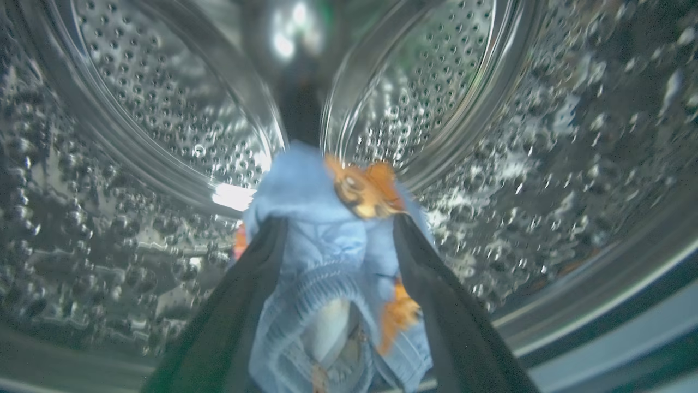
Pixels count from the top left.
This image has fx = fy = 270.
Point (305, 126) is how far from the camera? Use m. About 0.336 m.
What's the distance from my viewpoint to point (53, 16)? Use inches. The depth is 8.0 in.
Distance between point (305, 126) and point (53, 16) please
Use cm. Roughly 24.0 cm.
